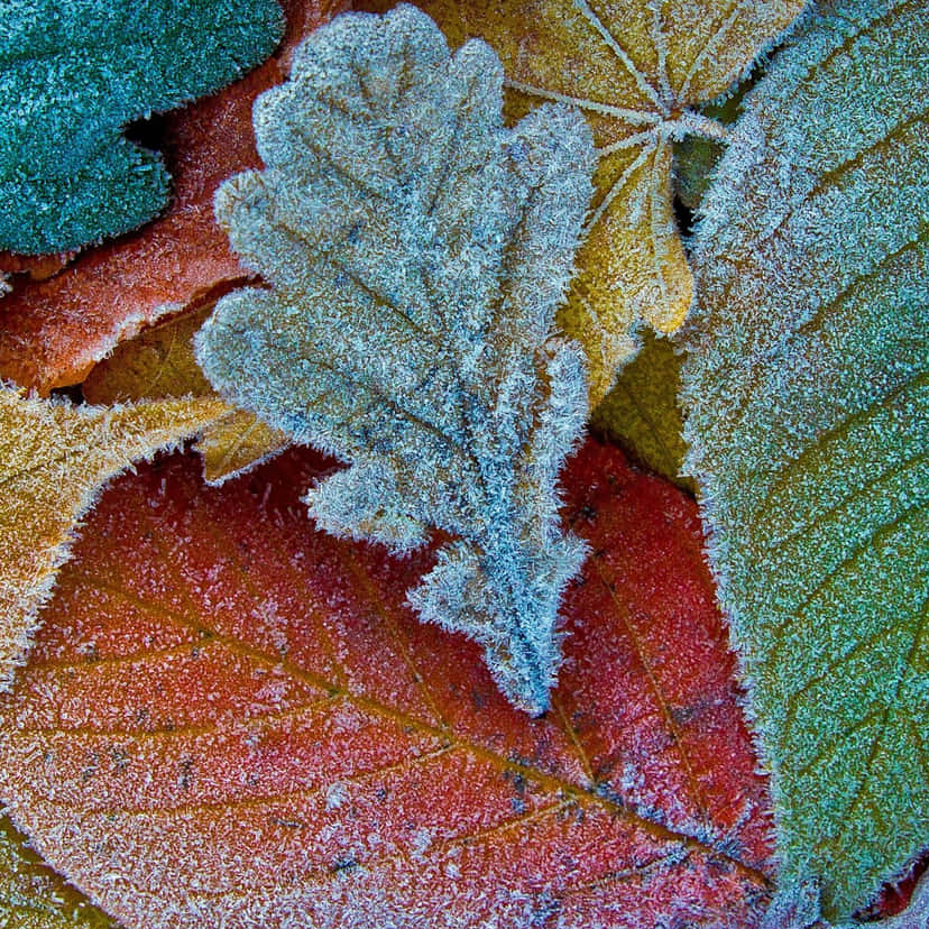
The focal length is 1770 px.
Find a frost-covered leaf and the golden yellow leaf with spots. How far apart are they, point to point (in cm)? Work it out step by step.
Frost-covered leaf: pixel (382, 754), depth ~ 18.5 cm
Golden yellow leaf with spots: pixel (612, 58), depth ~ 18.6 cm
Difference in the image plane ~ 7.7 cm
Depth difference = 18.6 - 18.5 = 0.1 cm
Straight-line distance = sqrt(difference in the image plane**2 + depth difference**2) = sqrt(7.7**2 + 0.1**2) = 7.7 cm
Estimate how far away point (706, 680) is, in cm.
18.8
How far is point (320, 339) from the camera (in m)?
0.17
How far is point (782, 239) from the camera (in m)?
0.18
